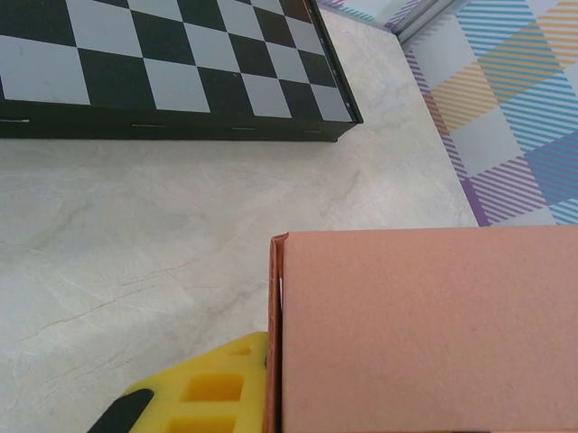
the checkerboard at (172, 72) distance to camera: 248 mm
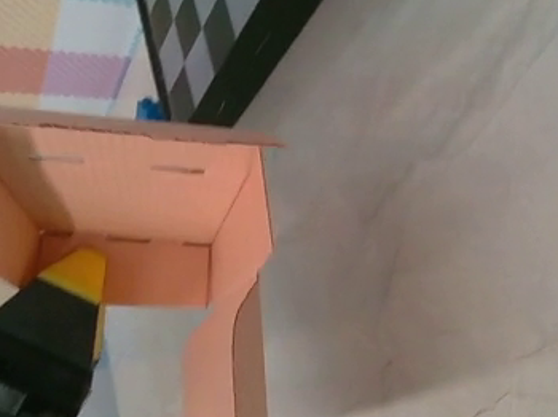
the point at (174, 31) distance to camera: 491 mm
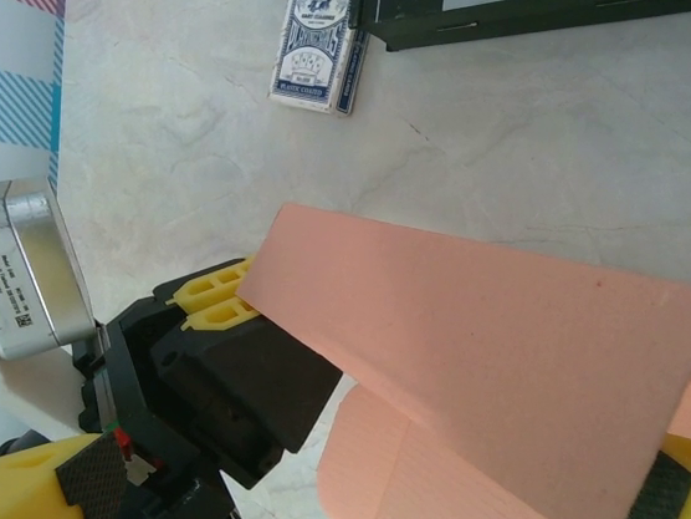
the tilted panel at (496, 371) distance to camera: 88 mm
